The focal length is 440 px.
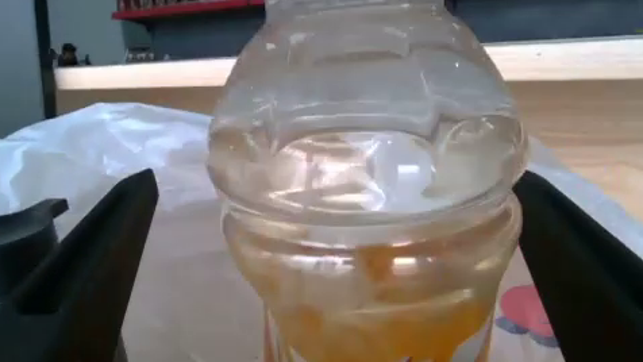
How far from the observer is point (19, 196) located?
205 mm

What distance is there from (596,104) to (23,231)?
0.37 metres

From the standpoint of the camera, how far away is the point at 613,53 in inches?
11.02

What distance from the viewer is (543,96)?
1.158ft

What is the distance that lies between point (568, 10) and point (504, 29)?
20.9 centimetres

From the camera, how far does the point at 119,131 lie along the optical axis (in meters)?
0.22

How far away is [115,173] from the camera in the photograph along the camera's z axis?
220mm

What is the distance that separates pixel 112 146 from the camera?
0.731 feet

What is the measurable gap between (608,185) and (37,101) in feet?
1.62

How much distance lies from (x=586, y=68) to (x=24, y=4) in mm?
456

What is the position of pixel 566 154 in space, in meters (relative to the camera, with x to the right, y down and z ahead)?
(0.195, -0.020, 0.364)

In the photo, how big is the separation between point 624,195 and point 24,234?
40.1 cm

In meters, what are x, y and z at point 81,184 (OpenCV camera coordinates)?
(-0.120, 0.002, 0.217)

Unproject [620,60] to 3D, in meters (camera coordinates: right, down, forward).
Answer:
(0.181, -0.073, 0.280)

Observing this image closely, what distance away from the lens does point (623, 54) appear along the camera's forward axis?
278 mm

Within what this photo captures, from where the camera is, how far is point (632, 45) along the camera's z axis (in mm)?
274

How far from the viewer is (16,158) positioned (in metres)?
0.20
